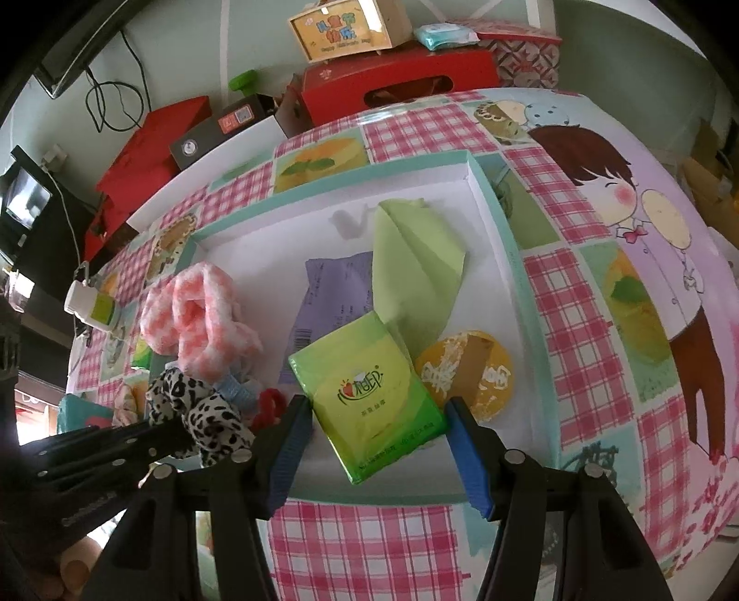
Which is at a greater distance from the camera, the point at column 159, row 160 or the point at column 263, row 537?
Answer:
the point at column 159, row 160
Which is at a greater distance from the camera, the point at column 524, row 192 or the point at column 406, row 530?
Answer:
the point at column 524, row 192
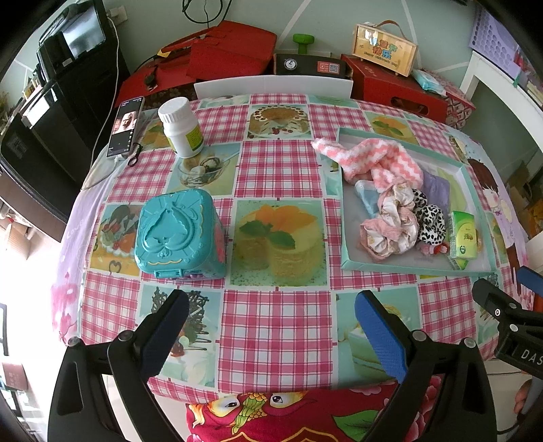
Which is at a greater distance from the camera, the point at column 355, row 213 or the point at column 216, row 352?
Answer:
the point at column 355, row 213
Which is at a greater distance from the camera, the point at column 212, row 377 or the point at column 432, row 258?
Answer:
the point at column 432, row 258
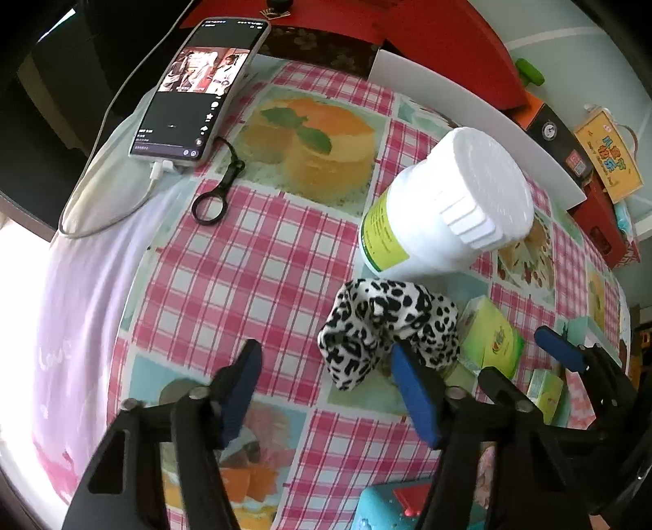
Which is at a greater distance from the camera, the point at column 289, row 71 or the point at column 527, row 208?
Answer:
the point at column 289, row 71
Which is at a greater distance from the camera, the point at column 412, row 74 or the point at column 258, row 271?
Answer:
the point at column 412, row 74
